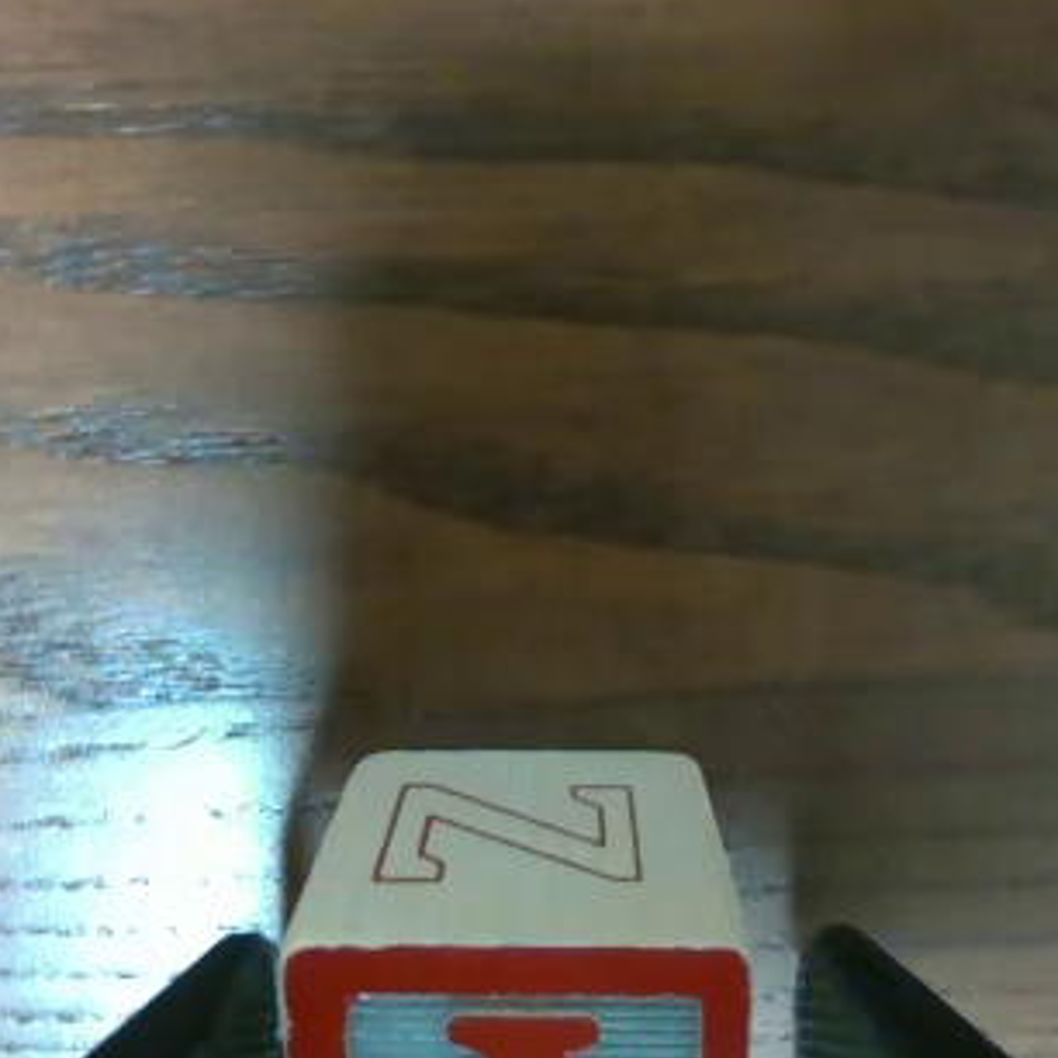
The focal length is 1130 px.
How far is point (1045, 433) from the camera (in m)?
0.090
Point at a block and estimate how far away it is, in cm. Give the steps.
Location: (516, 956)
Endpoints: (285, 992), (748, 992)
Apparent size = 748 - 285 = 463 px
Physical size ≈ 2.9 cm
Depth = focal length · physical size / apparent size = 1130 · 2.9 / 463 = 7.1 cm
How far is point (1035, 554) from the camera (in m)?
0.092
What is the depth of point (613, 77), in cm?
8.4
